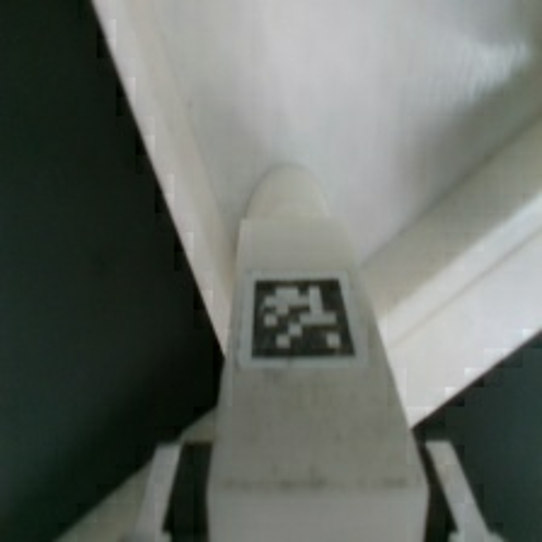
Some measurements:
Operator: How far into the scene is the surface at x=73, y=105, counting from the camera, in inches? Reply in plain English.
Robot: From where the picture was taken, the surface at x=73, y=105 is about 5.2 in away.
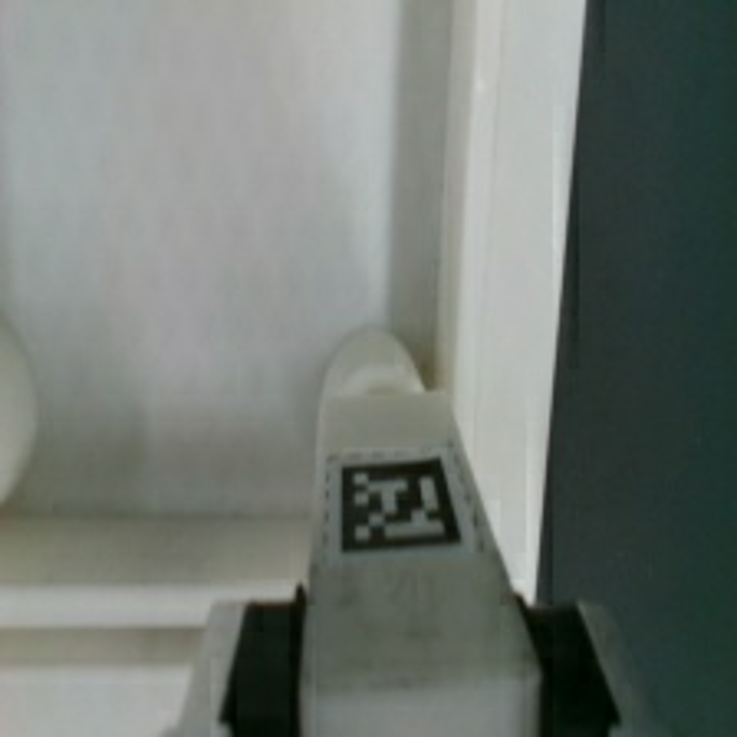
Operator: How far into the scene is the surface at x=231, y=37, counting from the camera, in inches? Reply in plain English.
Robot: From where the picture was taken, the surface at x=231, y=37 is about 5.7 in away.
